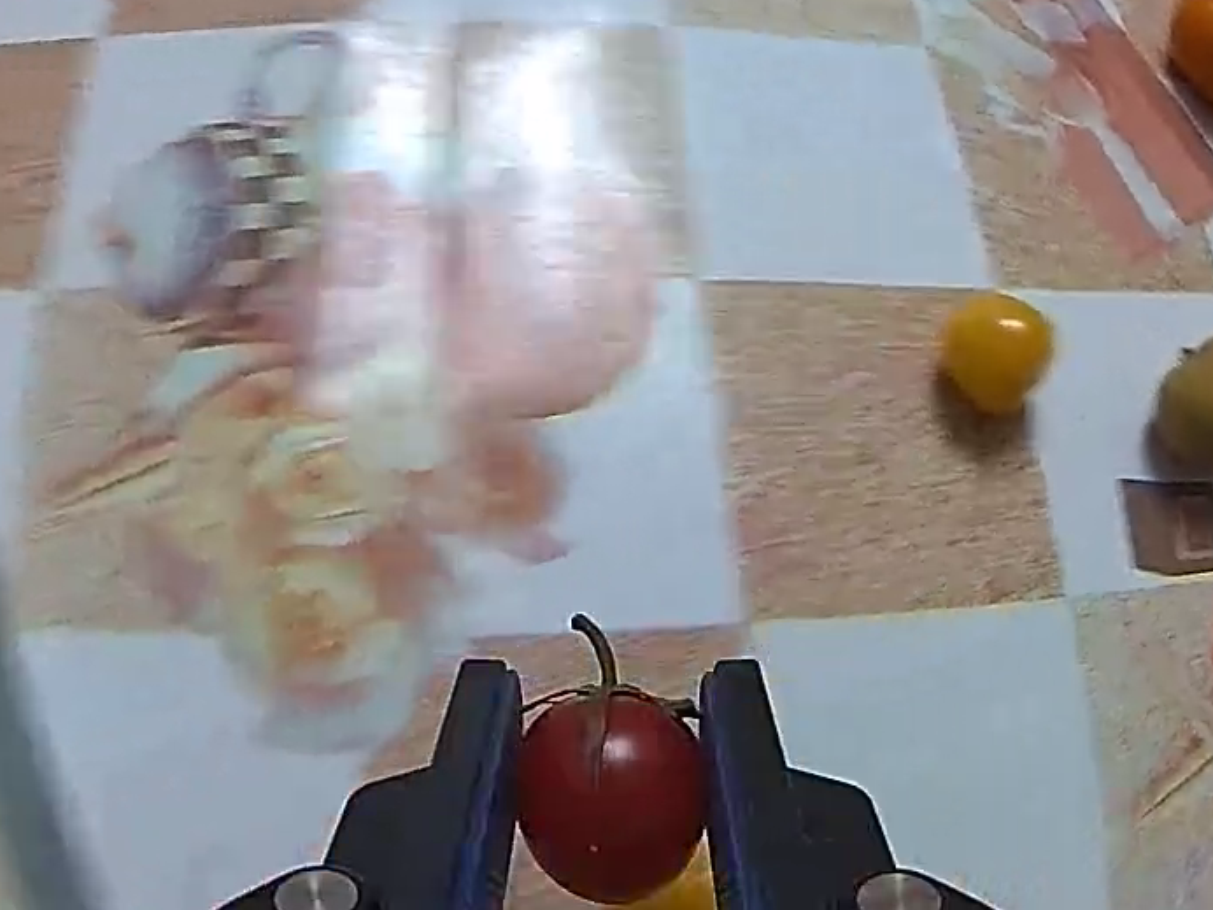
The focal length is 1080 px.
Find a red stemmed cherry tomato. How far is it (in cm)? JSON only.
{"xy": [610, 791], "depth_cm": 10.7}
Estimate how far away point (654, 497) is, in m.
0.19
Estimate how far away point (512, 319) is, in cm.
19.6
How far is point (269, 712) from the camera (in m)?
0.16
